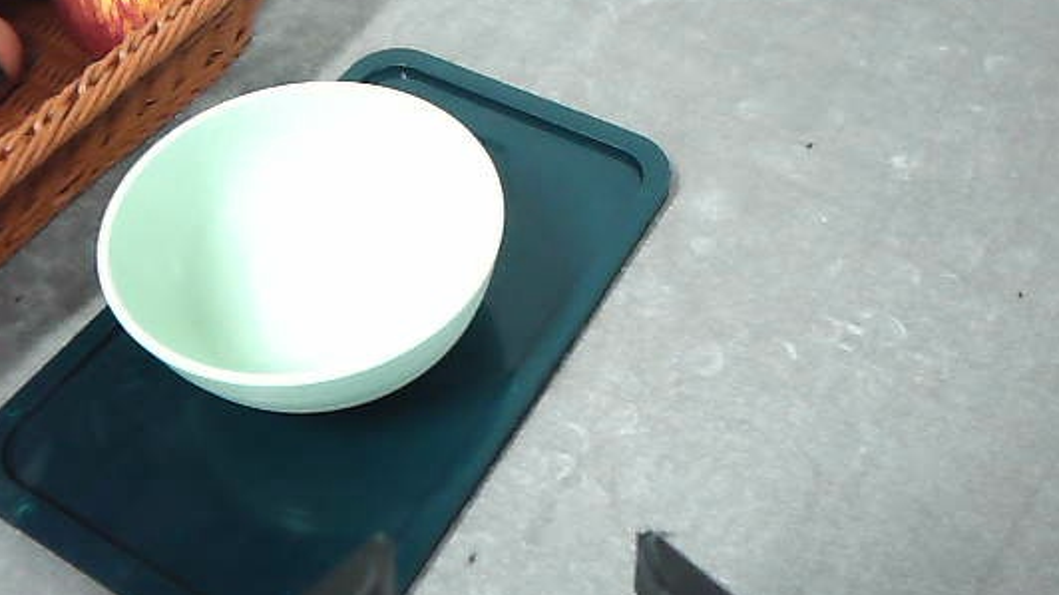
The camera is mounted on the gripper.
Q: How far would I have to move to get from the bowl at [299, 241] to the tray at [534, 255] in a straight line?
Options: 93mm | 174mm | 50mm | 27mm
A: 93mm
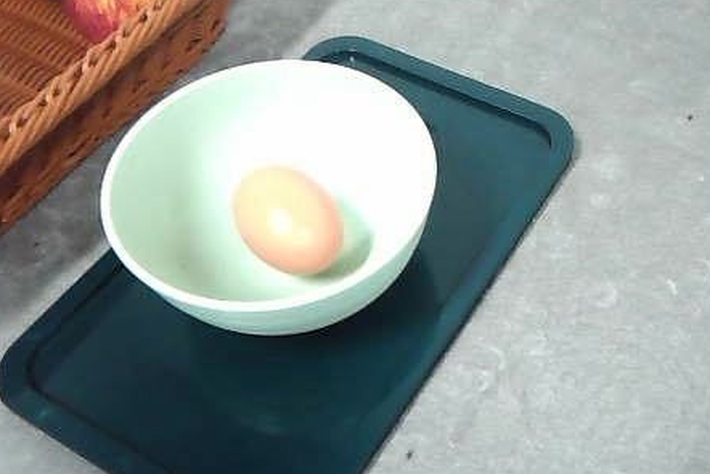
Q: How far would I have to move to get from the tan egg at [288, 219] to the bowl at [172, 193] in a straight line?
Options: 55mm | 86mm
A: 55mm
